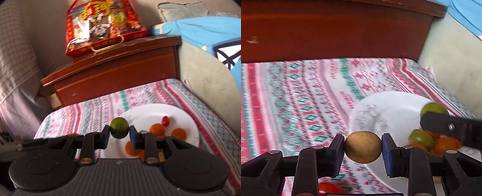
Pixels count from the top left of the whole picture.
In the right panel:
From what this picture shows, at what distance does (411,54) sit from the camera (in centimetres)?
46.2

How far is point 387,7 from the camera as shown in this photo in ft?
1.102

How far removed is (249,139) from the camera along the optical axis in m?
0.208

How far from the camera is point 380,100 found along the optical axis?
31.6 centimetres

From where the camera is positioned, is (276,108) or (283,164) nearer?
(283,164)

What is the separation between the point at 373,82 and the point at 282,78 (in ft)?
0.528

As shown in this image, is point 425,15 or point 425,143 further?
point 425,15

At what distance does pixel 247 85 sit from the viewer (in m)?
0.267

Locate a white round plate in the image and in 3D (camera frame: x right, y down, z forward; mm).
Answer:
[386, 109], at (38, 17, 312)

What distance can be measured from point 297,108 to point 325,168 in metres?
0.177

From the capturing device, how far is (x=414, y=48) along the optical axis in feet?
1.498

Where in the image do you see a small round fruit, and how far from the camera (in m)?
(362,147), 0.133 m

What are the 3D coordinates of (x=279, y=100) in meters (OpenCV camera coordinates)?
(-0.116, 0.005, 0.269)

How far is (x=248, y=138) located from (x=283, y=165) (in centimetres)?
15.2

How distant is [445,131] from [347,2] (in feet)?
0.798

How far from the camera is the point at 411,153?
9.9cm

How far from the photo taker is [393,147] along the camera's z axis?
0.112 meters

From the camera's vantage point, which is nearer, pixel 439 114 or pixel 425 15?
pixel 439 114

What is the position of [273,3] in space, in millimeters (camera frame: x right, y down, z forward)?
(-122, -128, 234)
